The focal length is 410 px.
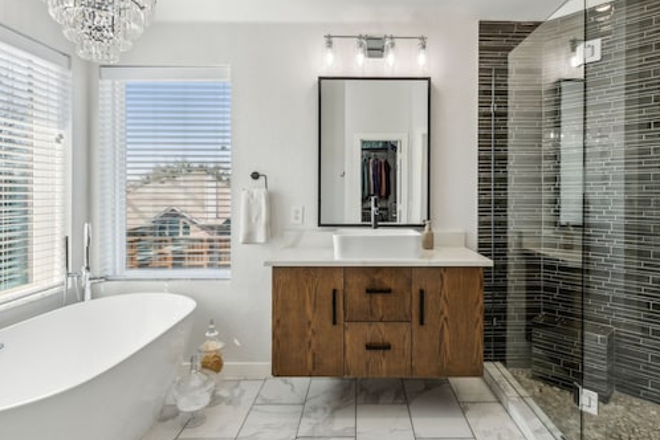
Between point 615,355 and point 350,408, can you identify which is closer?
point 615,355

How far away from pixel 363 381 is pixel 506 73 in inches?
86.1

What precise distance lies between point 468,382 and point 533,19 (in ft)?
7.89

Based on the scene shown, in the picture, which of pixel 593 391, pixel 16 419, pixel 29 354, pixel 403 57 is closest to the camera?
pixel 16 419

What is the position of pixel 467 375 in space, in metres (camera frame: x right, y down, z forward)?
(0.72, 0.81, 2.14)

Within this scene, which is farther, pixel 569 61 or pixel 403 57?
pixel 403 57

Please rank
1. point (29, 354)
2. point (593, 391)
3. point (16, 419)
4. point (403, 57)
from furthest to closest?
1. point (403, 57)
2. point (29, 354)
3. point (593, 391)
4. point (16, 419)

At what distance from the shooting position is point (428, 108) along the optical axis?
2634mm

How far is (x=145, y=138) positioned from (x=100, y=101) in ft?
1.23

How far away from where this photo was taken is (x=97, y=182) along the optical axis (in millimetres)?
2900

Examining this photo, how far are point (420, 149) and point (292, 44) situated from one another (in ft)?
3.61

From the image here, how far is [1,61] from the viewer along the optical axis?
7.43ft

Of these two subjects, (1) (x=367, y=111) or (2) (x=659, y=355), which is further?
(1) (x=367, y=111)

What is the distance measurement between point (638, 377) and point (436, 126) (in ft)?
5.73

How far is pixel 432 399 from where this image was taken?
7.87 ft

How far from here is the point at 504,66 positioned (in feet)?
8.47

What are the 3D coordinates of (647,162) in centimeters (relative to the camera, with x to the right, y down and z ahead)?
(151, -27, 183)

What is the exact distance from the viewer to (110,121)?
9.46ft

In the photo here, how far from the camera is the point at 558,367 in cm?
211

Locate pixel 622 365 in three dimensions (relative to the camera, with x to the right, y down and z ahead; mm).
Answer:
(1392, 690, 1882)

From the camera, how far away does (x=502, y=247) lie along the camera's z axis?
265 cm

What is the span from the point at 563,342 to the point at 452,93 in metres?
1.64

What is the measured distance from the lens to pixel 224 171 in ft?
9.39
